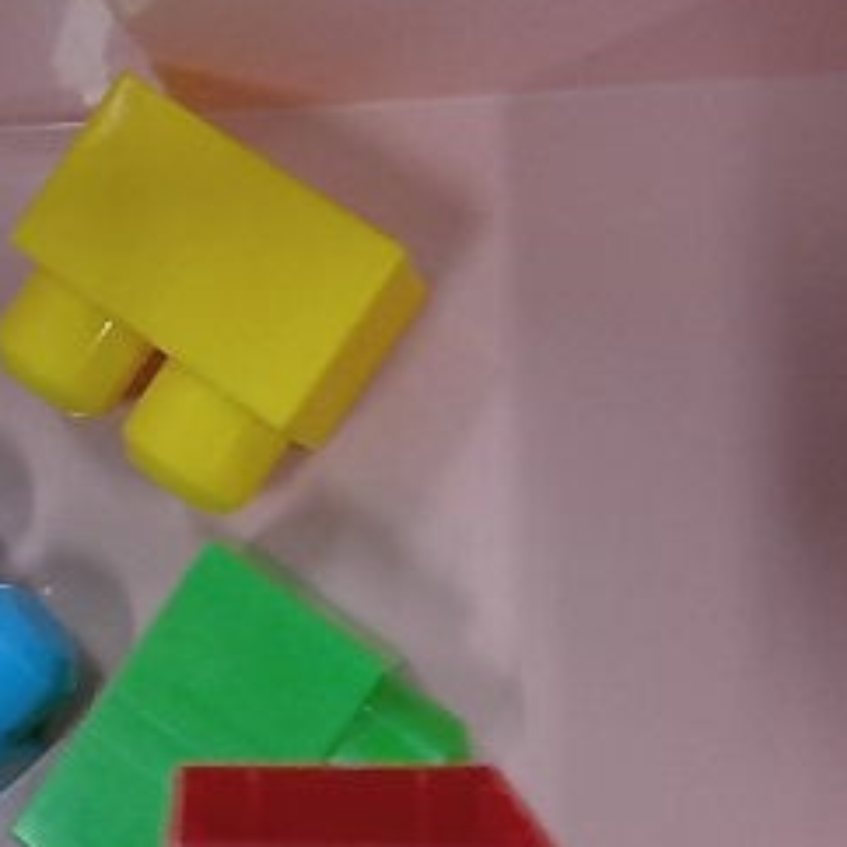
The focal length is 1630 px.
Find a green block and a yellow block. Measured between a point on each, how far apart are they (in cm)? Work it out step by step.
Green block: at (239, 673), depth ≈ 27.3 cm
Yellow block: at (180, 246), depth ≈ 27.9 cm
Gap in the image plane ≈ 7.3 cm
Depth gap = 27.9 - 27.3 = 0.6 cm
Distance = √(gap in the image plane² + depth gap²) = √(7.3² + 0.6²) = 7.3 cm
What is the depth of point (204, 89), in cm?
30.3
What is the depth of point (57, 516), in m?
0.318
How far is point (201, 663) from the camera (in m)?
0.274
